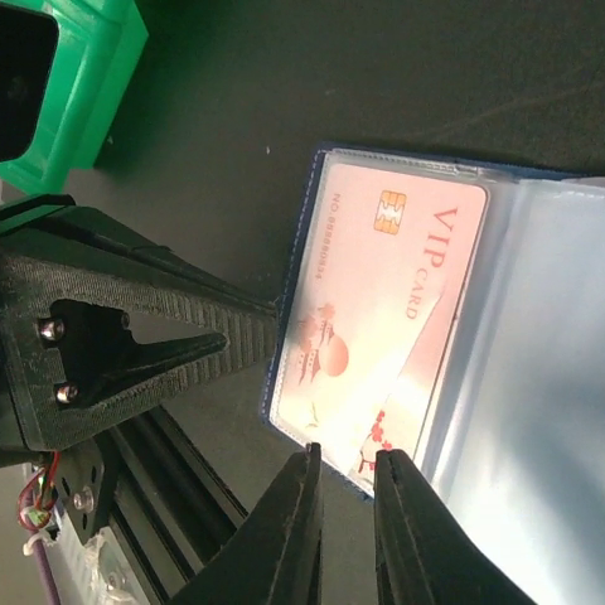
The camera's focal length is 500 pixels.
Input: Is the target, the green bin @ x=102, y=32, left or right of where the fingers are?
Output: left
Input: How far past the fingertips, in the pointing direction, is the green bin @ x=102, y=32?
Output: 7.3 inches
